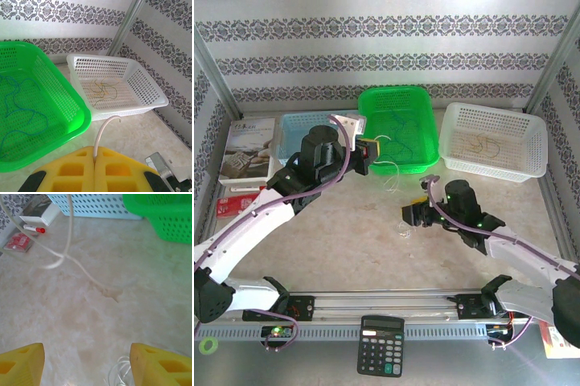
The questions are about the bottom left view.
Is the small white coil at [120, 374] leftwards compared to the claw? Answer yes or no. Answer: no
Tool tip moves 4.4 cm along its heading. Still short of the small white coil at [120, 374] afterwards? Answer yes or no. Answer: yes
